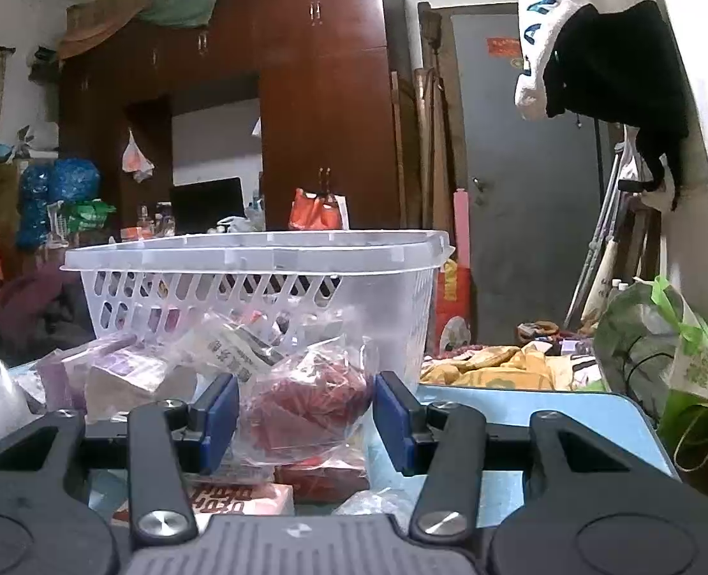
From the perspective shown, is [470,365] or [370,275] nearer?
[370,275]

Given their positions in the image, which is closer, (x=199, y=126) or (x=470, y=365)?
(x=470, y=365)

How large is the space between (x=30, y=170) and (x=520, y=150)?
3360mm

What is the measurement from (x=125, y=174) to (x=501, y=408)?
10.957ft

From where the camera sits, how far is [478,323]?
270.2 centimetres

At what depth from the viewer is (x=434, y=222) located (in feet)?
8.88

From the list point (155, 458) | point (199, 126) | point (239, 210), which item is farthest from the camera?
point (199, 126)

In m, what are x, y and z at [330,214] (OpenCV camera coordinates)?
(-0.125, -0.385, 2.501)

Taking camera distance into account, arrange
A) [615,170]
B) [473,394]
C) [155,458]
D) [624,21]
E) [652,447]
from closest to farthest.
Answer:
[155,458]
[652,447]
[473,394]
[624,21]
[615,170]

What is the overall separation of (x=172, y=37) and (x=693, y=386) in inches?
129.49

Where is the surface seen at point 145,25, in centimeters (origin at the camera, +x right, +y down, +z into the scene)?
(-143.4, -185.8, 276.0)

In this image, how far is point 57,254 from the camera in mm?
2775

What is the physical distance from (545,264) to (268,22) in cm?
213.3

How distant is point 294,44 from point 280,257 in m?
2.61

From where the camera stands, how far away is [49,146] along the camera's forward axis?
3261mm

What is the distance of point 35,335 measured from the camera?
0.99 m

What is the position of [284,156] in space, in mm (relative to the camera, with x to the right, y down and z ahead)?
(-384, -740, 2603)

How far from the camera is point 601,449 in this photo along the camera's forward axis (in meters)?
0.08

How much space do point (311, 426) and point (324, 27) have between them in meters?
2.72

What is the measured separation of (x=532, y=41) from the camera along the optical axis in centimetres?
100.4

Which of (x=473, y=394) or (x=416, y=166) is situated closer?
(x=473, y=394)

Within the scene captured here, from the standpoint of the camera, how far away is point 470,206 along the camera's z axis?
8.643ft

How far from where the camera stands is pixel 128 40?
9.284 ft
